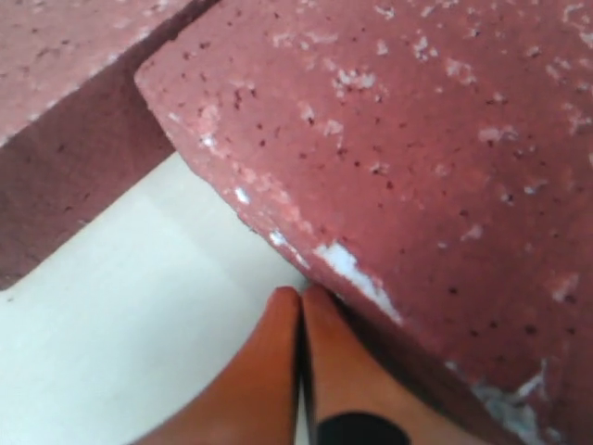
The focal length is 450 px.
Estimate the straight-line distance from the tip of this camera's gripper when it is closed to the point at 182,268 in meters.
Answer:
0.042

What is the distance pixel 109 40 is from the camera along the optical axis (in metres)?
0.106

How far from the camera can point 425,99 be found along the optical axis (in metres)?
0.097

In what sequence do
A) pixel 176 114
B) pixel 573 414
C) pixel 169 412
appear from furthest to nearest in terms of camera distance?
1. pixel 169 412
2. pixel 176 114
3. pixel 573 414

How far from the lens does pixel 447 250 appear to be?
3.38 inches

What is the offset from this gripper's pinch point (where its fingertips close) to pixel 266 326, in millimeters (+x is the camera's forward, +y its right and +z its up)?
(-26, -8, 6)

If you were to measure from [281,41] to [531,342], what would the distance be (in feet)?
0.258

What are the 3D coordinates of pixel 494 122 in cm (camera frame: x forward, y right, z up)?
(9.4, 4.1, 1.6)

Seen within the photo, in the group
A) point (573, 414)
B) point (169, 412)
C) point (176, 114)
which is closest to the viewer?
point (573, 414)

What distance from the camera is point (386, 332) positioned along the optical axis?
0.307 feet

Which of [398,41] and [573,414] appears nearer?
[573,414]

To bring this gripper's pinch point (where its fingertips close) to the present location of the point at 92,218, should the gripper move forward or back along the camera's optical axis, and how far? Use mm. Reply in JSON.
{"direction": "forward", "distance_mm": 24}

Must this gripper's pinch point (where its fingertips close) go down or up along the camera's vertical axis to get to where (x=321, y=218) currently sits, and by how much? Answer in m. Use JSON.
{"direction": "up", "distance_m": 0.029}

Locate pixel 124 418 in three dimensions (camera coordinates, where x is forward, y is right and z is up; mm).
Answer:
(124, -46, -58)

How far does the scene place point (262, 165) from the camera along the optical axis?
3.66 inches

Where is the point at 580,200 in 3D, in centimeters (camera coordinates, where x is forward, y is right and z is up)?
(8.8, 5.4, 0.0)

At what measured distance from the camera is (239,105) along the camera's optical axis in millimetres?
98

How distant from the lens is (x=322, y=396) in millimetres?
70

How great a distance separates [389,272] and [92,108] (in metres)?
0.079

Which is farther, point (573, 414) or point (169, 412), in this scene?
point (169, 412)

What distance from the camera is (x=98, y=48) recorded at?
10.5 centimetres

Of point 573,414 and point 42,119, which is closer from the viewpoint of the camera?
point 573,414

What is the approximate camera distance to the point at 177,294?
0.136 m

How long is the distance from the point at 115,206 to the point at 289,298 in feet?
0.232

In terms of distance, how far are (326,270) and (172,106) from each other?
0.158 feet

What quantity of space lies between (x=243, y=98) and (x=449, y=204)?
0.158 ft
